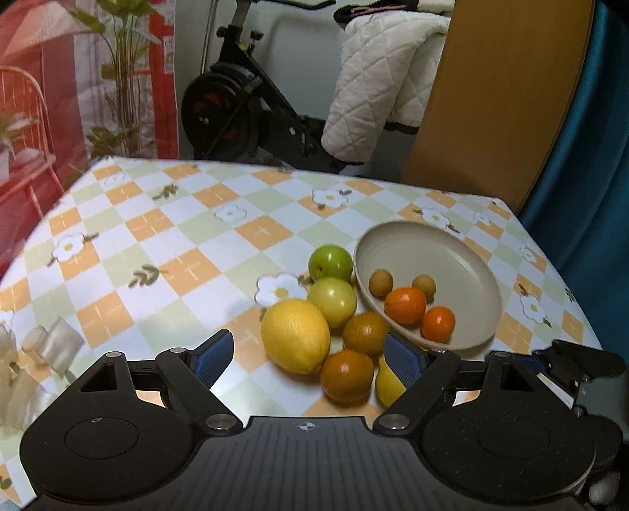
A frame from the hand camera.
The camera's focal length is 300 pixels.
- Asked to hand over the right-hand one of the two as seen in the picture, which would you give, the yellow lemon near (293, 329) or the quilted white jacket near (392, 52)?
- The quilted white jacket
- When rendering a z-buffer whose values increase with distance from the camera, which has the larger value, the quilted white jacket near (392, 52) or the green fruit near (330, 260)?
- The quilted white jacket
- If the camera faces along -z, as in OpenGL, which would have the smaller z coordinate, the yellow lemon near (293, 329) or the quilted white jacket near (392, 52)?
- The quilted white jacket
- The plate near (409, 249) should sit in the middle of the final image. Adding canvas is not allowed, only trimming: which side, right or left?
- Left
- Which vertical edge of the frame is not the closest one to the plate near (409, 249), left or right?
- Left
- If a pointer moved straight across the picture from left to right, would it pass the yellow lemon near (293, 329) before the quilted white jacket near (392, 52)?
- Yes
